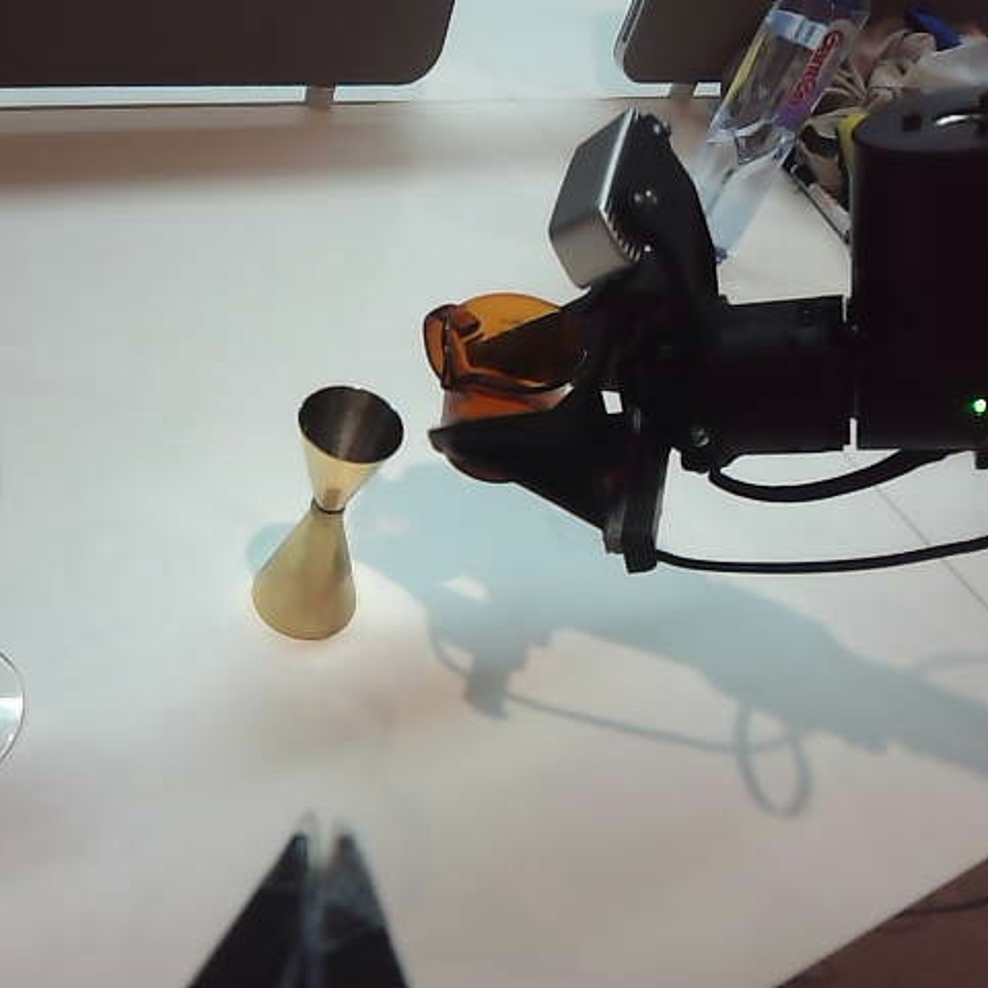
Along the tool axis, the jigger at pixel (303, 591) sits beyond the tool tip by 296 mm.
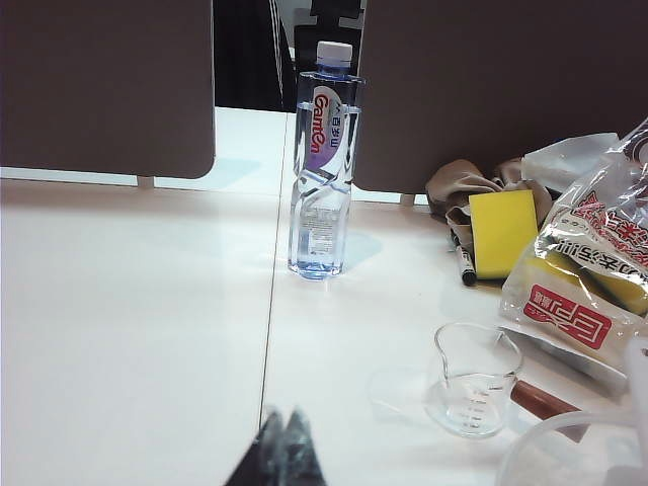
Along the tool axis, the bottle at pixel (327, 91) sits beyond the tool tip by 356 mm.
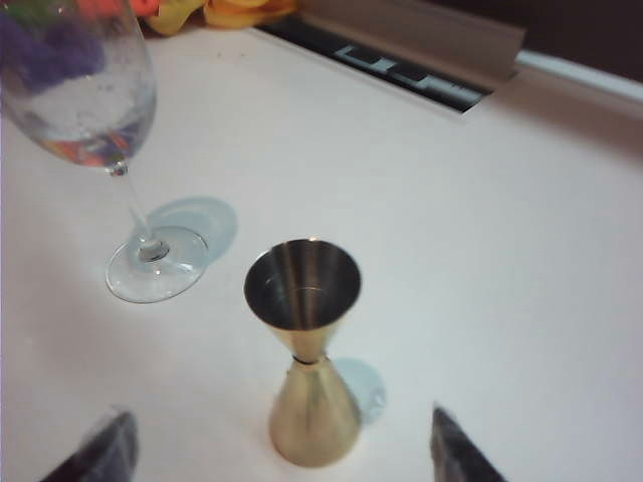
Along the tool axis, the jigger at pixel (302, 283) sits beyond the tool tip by 82 mm.
